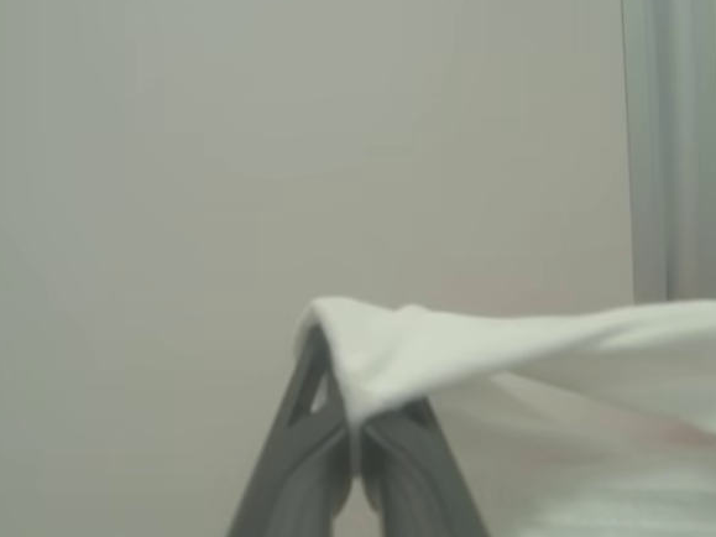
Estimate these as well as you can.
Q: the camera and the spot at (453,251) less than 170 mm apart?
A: no
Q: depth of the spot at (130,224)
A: It's about 279 mm away.
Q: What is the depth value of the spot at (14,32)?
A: Close to 263 mm.
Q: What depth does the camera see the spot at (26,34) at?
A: 264 mm or so.
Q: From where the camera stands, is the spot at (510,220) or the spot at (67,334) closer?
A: Closer: the spot at (67,334)
